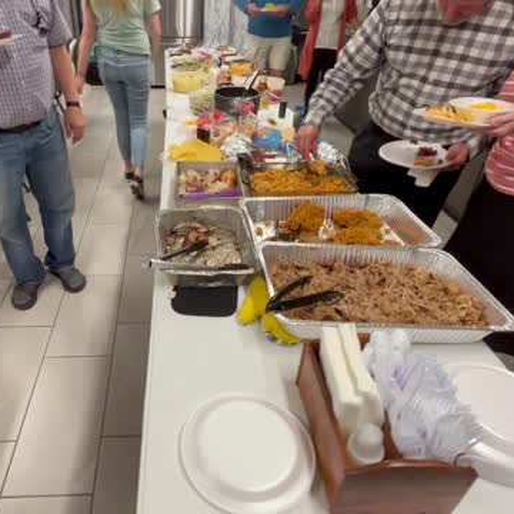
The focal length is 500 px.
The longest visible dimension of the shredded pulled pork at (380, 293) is 45cm.
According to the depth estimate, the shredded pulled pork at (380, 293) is 105cm from the camera.
